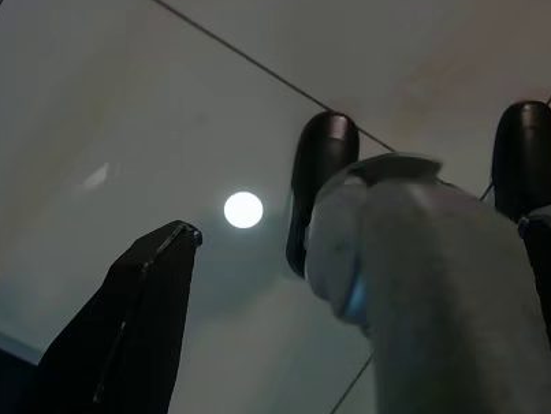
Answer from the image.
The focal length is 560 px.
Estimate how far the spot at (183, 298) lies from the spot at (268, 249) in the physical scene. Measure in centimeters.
Approximately 53.4 cm.
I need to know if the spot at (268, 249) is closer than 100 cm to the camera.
Yep.
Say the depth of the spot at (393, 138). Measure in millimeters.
Approximately 624 mm.
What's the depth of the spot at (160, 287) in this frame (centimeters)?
Approximately 9.2 cm.
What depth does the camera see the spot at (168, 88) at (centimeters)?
Approximately 59.9 cm.
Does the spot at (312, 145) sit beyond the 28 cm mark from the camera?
Yep.
